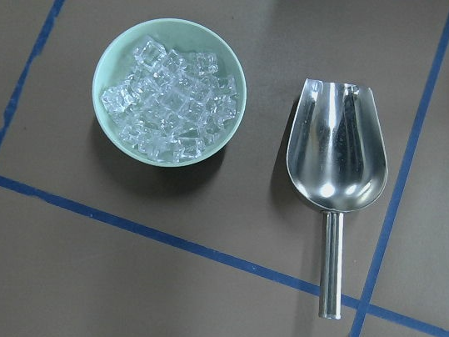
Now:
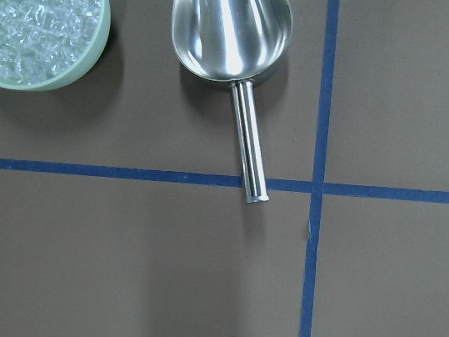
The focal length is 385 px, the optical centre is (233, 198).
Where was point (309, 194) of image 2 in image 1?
[355, 310]
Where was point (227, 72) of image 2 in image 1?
[323, 196]
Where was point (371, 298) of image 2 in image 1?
out of view
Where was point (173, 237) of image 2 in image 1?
[229, 320]
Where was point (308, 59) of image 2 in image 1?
[379, 198]
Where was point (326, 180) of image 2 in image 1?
[371, 302]
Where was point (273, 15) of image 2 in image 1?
[371, 165]
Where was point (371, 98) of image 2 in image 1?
[421, 243]
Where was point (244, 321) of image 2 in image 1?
out of view
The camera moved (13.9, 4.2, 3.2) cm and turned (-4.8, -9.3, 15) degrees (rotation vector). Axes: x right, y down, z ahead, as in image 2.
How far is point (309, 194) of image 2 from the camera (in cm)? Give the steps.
Same point in image 1: (355, 310)
Lens distortion: small
Without the rotation = (355, 310) rotated by (4.8, 9.3, -15) degrees = (447, 237)
Shift in x = 447 - 309 = 138 px
Pixels from centre = 447 - 233 = 214 px
Depth = (focal length * move right - pixels from centre * move ahead) / shift = (385 * 13.9 - 214 * 3.2) / 138 = (5351.5 - 684.8) / 138 = 4666.7 / 138 = 33.8 cm
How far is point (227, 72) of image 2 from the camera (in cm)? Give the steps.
Same point in image 1: (323, 196)
Lens distortion: small
Without the rotation = (323, 196) rotated by (4.8, 9.3, -15) degrees = (384, 130)
Shift in x = 384 - 227 = 157 px
Pixels from centre = 384 - 233 = 151 px
Depth = (focal length * move right - pixels from centre * move ahead) / shift = (385 * 13.9 - 151 * 3.2) / 157 = (5351.5 - 483.2) / 157 = 4868.3 / 157 = 31.0 cm
